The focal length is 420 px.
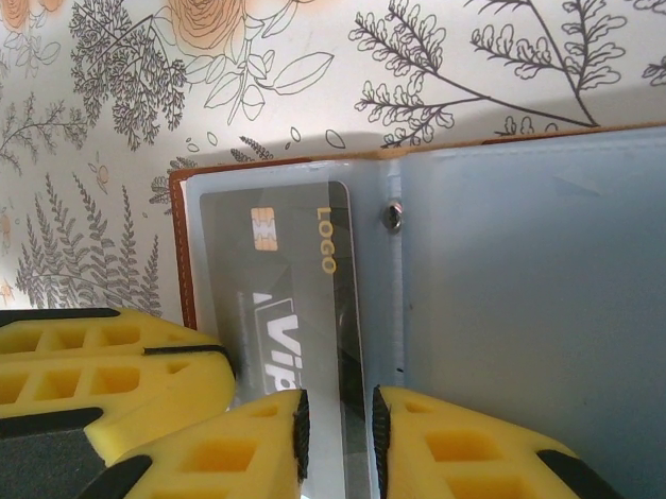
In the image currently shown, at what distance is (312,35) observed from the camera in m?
0.10

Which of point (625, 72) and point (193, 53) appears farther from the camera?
point (193, 53)

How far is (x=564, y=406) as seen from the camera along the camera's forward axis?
0.235 ft

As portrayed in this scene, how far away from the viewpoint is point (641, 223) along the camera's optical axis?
6.2 cm

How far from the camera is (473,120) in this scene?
0.09 meters

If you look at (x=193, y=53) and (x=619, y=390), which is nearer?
(x=619, y=390)

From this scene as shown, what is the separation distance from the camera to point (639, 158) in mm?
62

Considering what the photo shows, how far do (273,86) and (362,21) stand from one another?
0.03 meters

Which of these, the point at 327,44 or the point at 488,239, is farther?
the point at 327,44

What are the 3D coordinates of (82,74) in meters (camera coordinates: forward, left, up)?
(0.174, 0.106, 0.074)

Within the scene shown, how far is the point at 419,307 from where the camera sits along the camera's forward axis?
0.09 meters

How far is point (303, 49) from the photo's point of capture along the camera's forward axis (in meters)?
0.11

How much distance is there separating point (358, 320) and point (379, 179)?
32 mm

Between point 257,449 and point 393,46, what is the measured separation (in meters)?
0.09

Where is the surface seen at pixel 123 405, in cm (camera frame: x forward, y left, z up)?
(9.3, 4.7, -3.5)

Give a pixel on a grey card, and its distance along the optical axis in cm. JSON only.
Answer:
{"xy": [282, 280], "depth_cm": 10.5}

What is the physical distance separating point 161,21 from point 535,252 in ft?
0.46

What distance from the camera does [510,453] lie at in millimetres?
62
